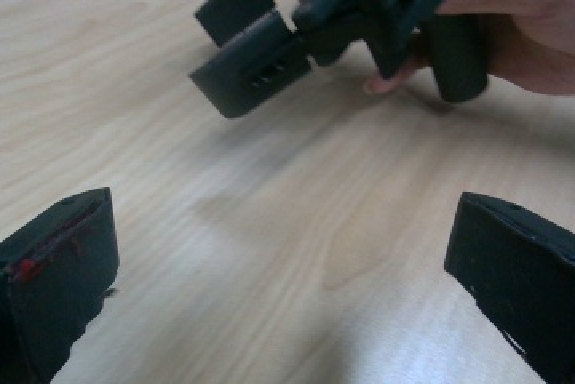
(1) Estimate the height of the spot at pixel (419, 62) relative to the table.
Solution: About 27 mm
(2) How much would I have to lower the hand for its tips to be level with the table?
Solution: About 30 mm
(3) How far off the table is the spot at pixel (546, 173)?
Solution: About 0 mm
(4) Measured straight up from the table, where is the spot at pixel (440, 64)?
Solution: About 34 mm
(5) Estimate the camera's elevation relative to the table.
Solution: About 123 mm
